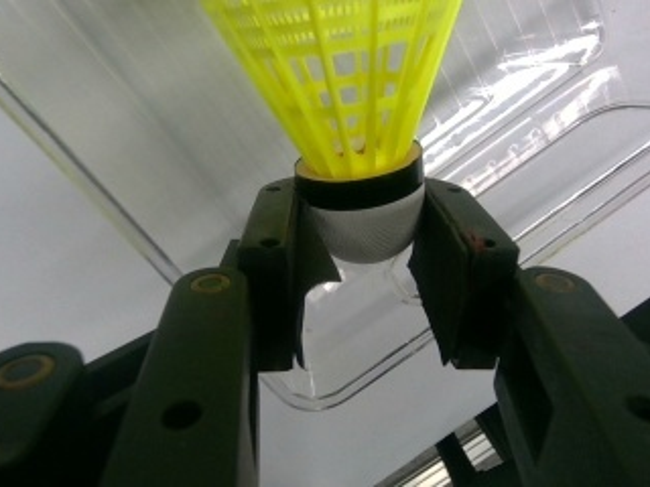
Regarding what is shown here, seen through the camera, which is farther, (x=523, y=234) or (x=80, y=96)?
(x=523, y=234)

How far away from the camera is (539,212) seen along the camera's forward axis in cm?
18.3

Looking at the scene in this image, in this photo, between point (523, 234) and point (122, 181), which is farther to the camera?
point (523, 234)

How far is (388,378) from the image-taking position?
0.648 feet

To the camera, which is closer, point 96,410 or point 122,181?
point 96,410

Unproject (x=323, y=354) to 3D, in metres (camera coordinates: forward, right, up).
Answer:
(0.187, 0.000, -0.047)

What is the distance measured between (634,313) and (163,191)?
0.277 meters

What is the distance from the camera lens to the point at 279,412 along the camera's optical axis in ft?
0.633

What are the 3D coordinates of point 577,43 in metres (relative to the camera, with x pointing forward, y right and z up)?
(0.162, 0.095, 0.075)

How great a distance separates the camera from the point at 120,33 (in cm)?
13.7

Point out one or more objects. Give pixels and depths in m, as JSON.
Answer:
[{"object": "yellow shuttlecock", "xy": [338, 82], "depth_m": 0.080}]

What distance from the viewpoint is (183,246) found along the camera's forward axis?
162 millimetres

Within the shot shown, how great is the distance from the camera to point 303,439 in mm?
200

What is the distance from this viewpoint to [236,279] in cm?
7.7

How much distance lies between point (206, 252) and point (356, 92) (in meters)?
0.100

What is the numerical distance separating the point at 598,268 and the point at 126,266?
201 mm

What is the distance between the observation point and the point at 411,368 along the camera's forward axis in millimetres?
198

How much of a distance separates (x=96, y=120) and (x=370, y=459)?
0.186m
